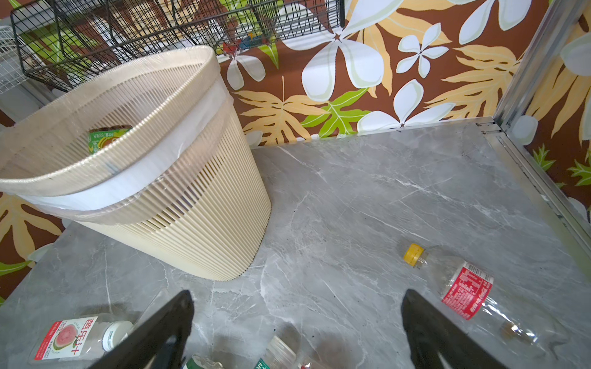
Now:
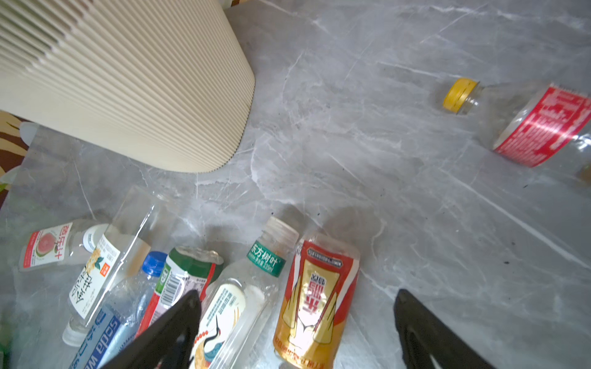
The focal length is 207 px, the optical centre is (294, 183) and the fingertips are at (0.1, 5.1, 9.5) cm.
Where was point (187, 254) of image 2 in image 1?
[201, 365]
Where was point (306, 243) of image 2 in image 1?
[302, 367]
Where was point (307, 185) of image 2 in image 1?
[305, 307]
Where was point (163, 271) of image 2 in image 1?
out of view
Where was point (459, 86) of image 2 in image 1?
[412, 250]
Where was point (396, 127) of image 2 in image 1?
[374, 267]
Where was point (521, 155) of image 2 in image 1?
[456, 310]
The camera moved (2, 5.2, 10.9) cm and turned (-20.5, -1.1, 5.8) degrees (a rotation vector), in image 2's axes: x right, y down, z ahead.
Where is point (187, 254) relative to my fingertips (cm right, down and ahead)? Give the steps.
Same point in image 1: (201, 365)
Lens distortion: small
Without the rotation = (201, 365) rotated by (20.5, 1.1, -5.8) degrees = (235, 267)
Disparity in x = 235 - 187 = 48 px
Pixels from centre = 235 - 294 = -59 px
Depth = (focal length · move right - pixels from centre · move ahead) / disparity = (207 · 2 - (-59) · 10.9) / 48 = (414 - (-643.1)) / 48 = 1057.1 / 48 = 22.0 cm
Right of the camera ≈ -11.3 cm
Down from the camera ≈ 7.1 cm
From the fingertips = (right, down, depth) - fingertips = (-11.3, 7.1, 22.0) - (0.1, 5.1, 9.5) = (-11.4, 2.0, 12.5) cm
Would the fingertips close on that exact spot? no
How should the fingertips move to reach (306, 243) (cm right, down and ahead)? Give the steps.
Same point in image 1: (302, 367)
Lens distortion: small, but non-square pixels can throw off triangulation
Estimated depth ≈ 19.0 cm
Right of the camera ≈ 1.1 cm
Down from the camera ≈ 5.1 cm
From the fingertips = (right, down, depth) - fingertips = (1.1, 5.1, 19.0) - (0.1, 5.1, 9.5) = (1.0, 0.0, 9.5) cm
Would the fingertips close on that exact spot? no
